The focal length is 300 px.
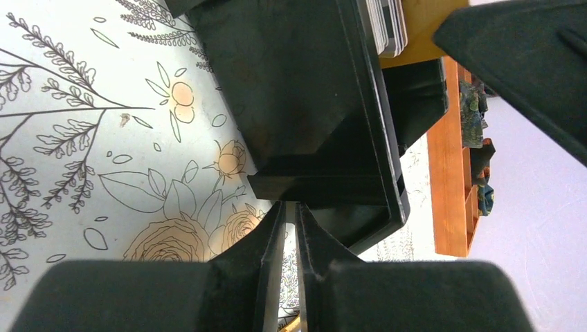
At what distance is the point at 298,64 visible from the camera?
107 mm

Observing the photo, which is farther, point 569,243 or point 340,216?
point 569,243

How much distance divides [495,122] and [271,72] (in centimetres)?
78.1

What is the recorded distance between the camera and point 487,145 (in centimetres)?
50.8

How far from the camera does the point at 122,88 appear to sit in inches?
4.21

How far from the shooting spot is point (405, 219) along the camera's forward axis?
0.372 feet

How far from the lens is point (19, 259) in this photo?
84mm

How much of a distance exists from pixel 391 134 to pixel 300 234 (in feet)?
0.156

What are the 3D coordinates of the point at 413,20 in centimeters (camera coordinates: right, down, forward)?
(5.5, -6.8, 13.6)

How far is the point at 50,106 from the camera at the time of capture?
3.56 inches

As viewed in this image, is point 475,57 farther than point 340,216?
No

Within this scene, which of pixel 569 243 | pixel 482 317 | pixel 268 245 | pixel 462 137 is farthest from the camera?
pixel 569 243

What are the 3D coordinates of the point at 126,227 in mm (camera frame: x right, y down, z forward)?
(-61, 21, 107)

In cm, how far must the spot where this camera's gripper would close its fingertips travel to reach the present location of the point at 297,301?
7.6

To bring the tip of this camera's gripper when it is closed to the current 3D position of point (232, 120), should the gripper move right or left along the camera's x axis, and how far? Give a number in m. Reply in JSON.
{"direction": "left", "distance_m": 0.029}

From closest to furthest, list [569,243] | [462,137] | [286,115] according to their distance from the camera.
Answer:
[286,115], [462,137], [569,243]

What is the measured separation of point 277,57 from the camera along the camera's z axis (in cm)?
11.2

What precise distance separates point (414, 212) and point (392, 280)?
0.405 m

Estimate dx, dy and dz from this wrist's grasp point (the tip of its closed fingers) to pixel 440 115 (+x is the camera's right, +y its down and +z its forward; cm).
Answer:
(9.8, -5.4, 4.7)

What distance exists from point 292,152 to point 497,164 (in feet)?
2.448

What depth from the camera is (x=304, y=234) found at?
98mm

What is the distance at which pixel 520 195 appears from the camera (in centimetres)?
66.5

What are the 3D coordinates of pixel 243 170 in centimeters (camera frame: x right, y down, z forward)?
(-2.7, 0.1, 15.4)

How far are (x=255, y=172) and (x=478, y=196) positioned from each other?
0.593 metres

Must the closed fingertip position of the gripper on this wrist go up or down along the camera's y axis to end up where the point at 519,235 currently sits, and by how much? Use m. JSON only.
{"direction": "down", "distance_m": 0.130}

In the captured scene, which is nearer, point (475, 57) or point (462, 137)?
point (475, 57)

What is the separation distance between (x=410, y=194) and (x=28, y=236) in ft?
1.269
